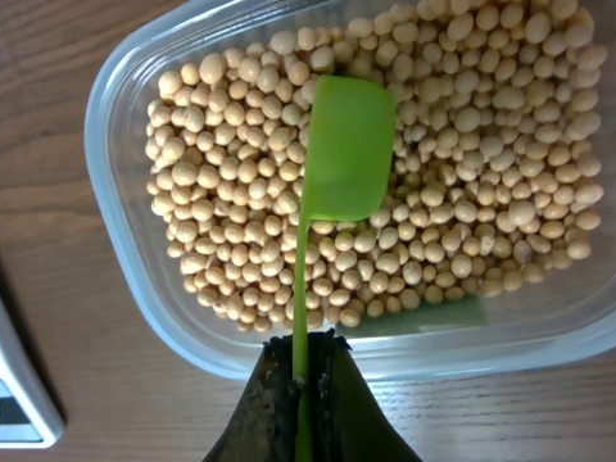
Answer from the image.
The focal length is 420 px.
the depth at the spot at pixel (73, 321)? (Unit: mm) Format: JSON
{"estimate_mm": 246}
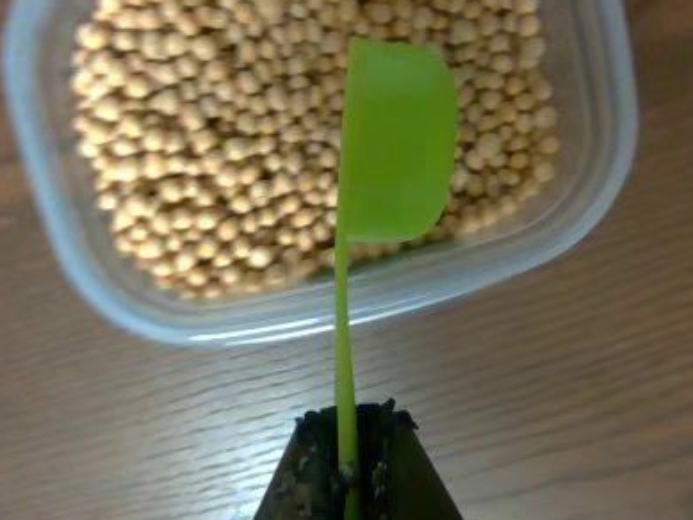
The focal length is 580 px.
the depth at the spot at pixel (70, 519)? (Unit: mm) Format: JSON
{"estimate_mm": 245}
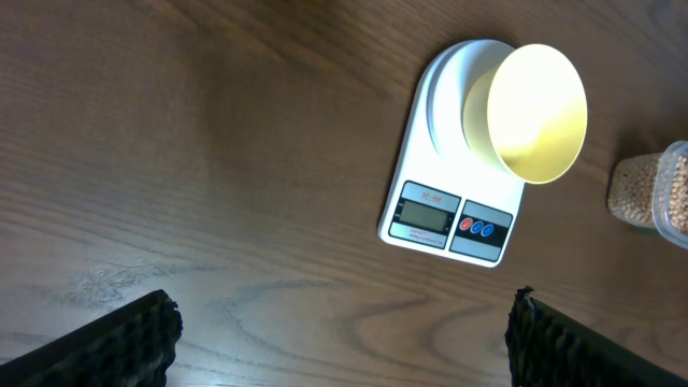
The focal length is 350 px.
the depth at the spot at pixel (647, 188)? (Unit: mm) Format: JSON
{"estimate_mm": 410}
